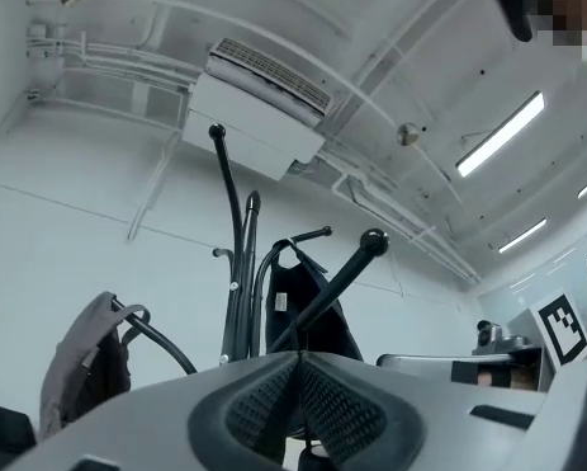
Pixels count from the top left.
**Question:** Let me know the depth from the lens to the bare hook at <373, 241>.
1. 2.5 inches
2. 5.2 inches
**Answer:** 2

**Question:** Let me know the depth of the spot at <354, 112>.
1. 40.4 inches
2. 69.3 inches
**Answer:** 2

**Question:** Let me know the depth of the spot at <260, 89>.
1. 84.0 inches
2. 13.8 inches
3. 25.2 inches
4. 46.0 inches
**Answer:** 4

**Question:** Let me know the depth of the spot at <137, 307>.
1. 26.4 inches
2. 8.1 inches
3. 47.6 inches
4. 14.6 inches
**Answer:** 2

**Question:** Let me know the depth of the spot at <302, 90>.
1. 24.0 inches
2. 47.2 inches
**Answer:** 2

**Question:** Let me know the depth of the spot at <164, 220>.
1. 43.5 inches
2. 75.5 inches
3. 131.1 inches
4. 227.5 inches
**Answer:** 1

